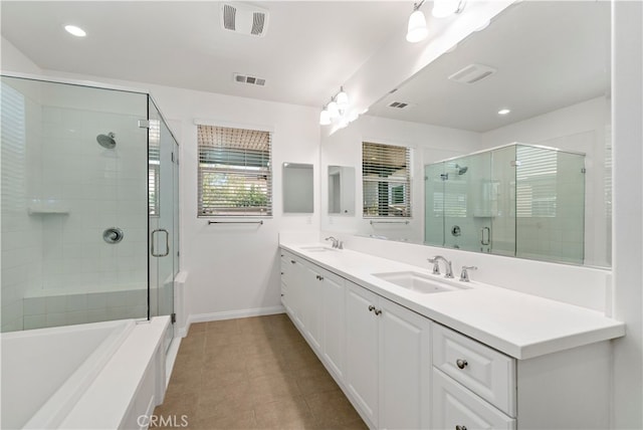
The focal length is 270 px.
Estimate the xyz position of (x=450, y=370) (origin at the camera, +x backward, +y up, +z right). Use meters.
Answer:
(-0.92, -0.53, 0.44)

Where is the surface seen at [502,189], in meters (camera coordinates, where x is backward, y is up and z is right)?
(-1.30, 0.12, 0.87)

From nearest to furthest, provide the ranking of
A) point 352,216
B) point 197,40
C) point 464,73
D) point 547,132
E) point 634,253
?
point 634,253 → point 547,132 → point 464,73 → point 197,40 → point 352,216

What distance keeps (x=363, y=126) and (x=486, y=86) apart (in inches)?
49.2

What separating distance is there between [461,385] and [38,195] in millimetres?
3203

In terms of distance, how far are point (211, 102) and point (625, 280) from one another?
137 inches

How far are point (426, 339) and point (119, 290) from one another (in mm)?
2419

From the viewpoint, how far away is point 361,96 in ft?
8.36

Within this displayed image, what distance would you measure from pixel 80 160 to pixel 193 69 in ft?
4.23

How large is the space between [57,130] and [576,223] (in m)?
3.64

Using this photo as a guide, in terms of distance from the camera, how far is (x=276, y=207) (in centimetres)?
334

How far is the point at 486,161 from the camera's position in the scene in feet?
4.52

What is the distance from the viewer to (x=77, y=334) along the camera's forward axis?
4.96 ft

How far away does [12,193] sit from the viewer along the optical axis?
82.4 inches

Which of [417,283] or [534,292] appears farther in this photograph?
[417,283]

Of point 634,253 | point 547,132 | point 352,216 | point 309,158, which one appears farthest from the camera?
point 309,158

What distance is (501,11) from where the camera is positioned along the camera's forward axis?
1.25 m

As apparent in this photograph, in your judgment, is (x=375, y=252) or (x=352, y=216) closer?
(x=375, y=252)

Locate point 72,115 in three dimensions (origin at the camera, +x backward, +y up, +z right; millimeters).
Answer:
(-2354, 868, -2160)

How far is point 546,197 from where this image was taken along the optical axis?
113 cm

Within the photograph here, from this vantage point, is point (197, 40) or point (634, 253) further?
point (197, 40)

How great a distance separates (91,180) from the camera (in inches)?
93.5

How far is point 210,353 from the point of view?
2354mm
